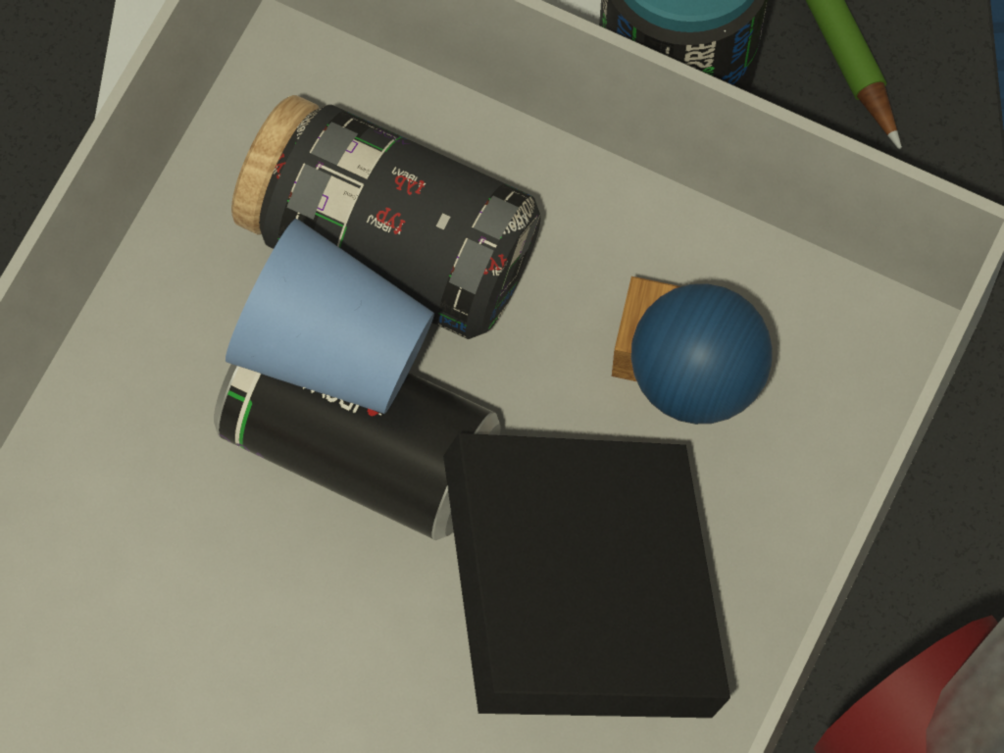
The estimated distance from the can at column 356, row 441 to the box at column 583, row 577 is 0.13 metres.
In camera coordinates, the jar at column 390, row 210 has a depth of 1.54 metres.
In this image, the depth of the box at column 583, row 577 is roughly 1.46 metres.
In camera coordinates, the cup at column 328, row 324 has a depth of 1.46 metres.
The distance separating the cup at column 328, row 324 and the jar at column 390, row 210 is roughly 0.10 metres.
